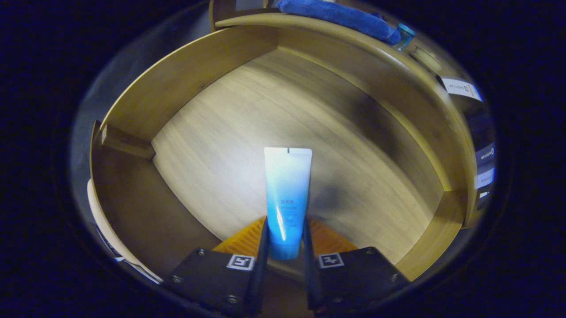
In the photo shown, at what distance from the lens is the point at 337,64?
167 millimetres

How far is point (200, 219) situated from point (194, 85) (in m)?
0.23

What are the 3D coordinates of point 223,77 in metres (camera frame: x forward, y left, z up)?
(0.187, 0.108, 0.171)

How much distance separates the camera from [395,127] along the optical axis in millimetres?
171

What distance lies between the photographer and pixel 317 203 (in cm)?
16.5

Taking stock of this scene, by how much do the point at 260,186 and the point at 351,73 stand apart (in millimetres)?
234

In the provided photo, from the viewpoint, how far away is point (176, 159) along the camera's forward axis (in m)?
0.17

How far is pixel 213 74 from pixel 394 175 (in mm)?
327

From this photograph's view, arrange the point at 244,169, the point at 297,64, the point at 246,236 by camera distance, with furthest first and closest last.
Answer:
the point at 297,64, the point at 244,169, the point at 246,236

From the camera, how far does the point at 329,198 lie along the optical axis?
0.17m

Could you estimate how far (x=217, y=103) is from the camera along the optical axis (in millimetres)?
179

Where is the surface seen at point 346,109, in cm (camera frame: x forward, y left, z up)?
(17.7, -8.4, 9.0)

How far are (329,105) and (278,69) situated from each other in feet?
0.37

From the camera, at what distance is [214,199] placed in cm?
16.4

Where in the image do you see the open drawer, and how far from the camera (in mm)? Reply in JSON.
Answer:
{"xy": [185, 75], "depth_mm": 123}

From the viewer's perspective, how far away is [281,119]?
17.9cm

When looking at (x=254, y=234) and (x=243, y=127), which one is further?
(x=243, y=127)

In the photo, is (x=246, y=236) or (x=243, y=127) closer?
(x=246, y=236)

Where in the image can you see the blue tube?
(286, 194)
